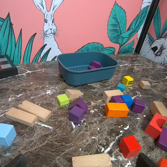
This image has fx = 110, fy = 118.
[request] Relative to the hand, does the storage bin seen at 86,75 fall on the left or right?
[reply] right
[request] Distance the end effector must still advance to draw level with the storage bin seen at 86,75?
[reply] 33.7 centimeters
